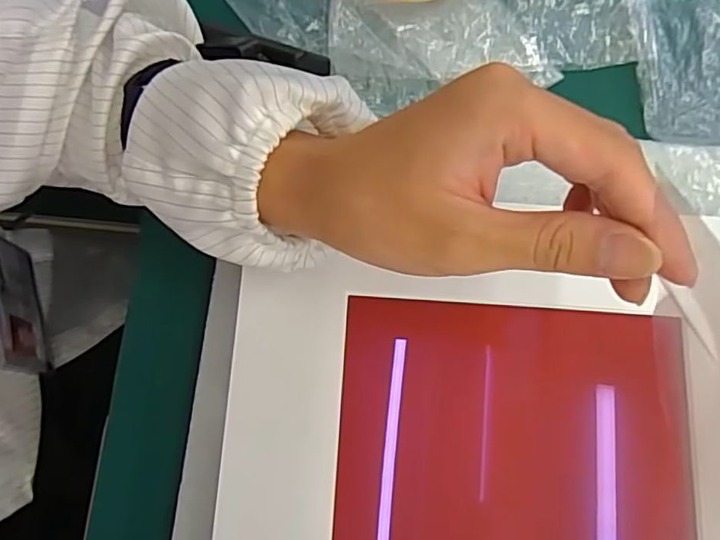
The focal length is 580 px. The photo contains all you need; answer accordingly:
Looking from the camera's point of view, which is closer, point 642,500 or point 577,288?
point 577,288

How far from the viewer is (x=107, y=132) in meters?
0.257

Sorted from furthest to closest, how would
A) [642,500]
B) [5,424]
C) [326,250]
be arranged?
1. [5,424]
2. [642,500]
3. [326,250]

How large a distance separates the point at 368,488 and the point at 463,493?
0.052m

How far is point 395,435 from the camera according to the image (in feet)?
1.121

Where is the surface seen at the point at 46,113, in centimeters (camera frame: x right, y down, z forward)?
(-14.6, -7.3, 26.7)

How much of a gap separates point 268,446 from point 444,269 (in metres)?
0.145

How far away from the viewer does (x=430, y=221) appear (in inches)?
7.05

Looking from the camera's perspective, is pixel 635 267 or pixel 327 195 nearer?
pixel 635 267

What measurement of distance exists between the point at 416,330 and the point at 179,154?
0.185 metres

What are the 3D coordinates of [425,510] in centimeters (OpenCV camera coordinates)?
(3.6, 13.2, 32.1)

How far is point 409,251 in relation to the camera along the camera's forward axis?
0.185 metres

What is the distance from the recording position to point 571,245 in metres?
0.174

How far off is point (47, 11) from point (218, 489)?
24.3 cm

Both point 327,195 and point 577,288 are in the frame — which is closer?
point 327,195

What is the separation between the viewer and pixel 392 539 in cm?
31.1

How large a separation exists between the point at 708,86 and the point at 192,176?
0.287m

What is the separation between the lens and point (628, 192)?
0.548 feet

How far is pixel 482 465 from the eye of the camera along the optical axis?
0.328 metres

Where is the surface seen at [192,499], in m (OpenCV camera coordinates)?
(-0.077, 0.105, 0.266)

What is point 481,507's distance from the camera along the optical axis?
0.319m

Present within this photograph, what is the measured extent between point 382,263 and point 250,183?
57 millimetres

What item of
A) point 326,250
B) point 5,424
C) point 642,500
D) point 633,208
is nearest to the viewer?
point 633,208
